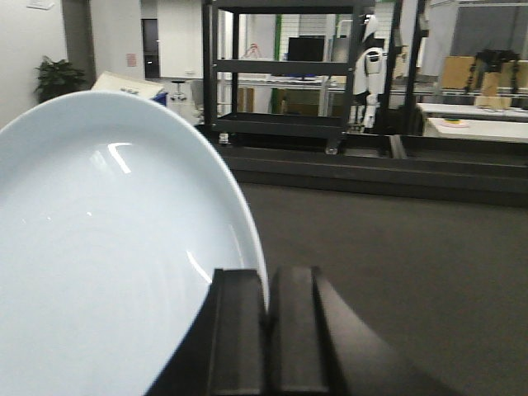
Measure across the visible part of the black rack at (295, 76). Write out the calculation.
Real span ≈ 68.4 cm
Endpoints: (204, 76), (353, 76)
Span in the image = 353 − 204 = 149 px
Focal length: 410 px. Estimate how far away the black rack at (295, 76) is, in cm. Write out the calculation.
Depth = focal length × real span ÷ span in the image = 410 × 68.4 ÷ 149 = 188.2 cm
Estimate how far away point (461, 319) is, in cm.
65.7
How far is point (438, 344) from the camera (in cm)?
60.2
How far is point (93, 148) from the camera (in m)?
0.20
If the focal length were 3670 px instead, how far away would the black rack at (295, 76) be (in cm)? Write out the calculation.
Depth = focal length × real span ÷ span in the image = 3670 × 68.4 ÷ 149 = 1684.8 cm
